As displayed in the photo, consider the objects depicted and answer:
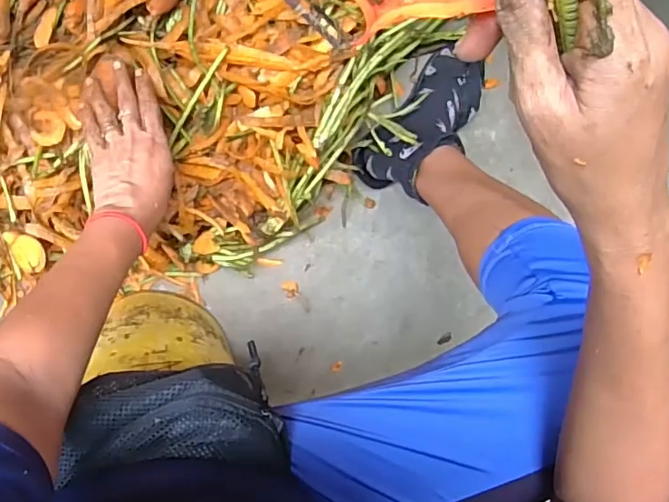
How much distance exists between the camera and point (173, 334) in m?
0.641

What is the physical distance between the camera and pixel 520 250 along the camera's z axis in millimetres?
452

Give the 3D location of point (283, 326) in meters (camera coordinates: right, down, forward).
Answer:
(-0.076, 0.114, 0.835)

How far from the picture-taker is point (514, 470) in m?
0.361

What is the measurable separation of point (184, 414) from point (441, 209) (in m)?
0.346

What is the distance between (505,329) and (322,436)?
16.6 centimetres

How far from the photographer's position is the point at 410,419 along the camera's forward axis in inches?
15.92

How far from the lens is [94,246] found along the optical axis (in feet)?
1.329

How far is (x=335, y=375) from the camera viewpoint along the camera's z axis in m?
0.906

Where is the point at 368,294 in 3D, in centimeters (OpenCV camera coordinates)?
(5.4, 6.6, 86.2)

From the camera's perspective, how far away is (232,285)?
77.7 cm

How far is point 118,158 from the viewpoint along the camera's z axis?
0.479 m

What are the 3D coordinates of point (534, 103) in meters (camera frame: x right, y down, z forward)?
(0.075, -0.052, 0.188)

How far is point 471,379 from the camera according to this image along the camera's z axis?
0.400m

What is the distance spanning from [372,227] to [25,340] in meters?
0.574
